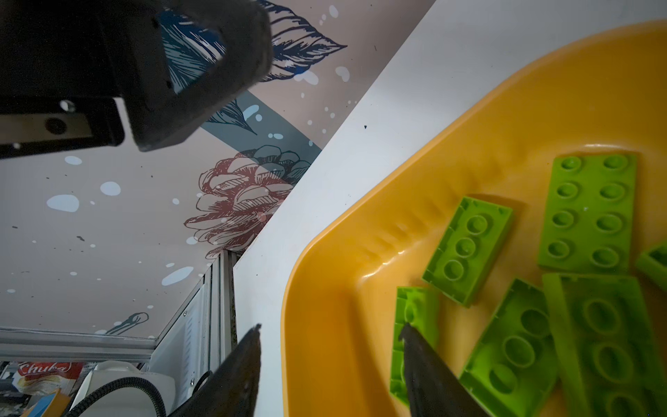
How far are the tips of the gripper jaws from the mustard yellow plastic tub at <382, 248>, in mm? Digits only.
111
